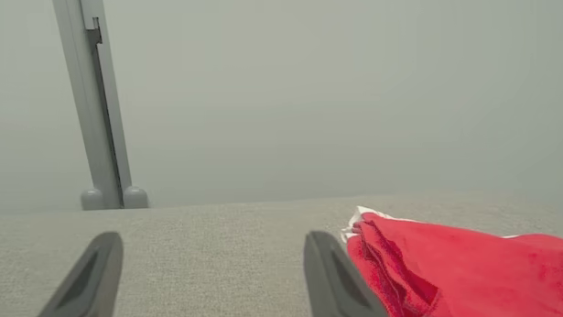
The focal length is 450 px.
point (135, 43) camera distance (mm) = 642
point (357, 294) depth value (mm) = 87
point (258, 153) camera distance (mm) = 733
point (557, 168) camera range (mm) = 804
